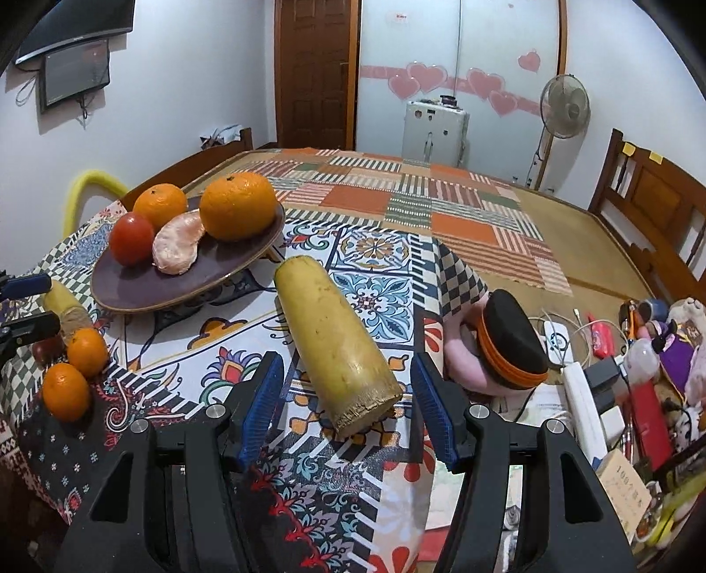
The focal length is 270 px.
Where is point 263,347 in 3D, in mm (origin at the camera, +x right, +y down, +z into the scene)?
(-49, 33, 156)

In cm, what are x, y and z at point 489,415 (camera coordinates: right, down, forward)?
(4.5, 3.8, 7.0)

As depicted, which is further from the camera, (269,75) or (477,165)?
(269,75)

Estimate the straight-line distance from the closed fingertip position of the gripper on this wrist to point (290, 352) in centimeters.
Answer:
4.1

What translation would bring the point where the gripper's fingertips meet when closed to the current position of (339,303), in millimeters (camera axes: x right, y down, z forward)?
(-4, -31, 6)

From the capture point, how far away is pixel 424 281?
0.663 ft

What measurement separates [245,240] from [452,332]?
27.2 centimetres

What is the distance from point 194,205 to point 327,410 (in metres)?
0.272

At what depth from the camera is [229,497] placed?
45mm

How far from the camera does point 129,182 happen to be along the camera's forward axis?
107.8 centimetres

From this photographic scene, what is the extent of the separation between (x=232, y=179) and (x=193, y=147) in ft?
6.232

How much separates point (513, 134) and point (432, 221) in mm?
1588

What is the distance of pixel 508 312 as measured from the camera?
299 mm

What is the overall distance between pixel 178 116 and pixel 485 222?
185.9 cm

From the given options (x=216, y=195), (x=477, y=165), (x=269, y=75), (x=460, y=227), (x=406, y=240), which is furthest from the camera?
(x=269, y=75)

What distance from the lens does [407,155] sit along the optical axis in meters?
1.534

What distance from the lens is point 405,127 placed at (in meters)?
1.412

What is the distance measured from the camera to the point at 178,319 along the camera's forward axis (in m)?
0.166

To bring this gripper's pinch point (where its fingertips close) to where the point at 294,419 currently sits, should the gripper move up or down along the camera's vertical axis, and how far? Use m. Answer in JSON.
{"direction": "down", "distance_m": 0.027}

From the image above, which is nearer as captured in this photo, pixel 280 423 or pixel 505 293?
pixel 280 423

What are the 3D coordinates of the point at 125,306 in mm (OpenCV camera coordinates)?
(-153, 9, 144)

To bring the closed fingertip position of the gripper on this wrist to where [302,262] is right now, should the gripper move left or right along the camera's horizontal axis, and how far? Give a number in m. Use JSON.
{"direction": "left", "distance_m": 0.026}

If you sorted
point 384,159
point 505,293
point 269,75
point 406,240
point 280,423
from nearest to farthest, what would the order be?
1. point 280,423
2. point 406,240
3. point 505,293
4. point 384,159
5. point 269,75

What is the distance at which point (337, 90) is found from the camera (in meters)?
2.039

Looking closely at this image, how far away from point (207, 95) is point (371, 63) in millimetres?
1216

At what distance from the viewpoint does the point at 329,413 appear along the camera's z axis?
0.349ft

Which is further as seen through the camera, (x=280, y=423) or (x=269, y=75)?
(x=269, y=75)
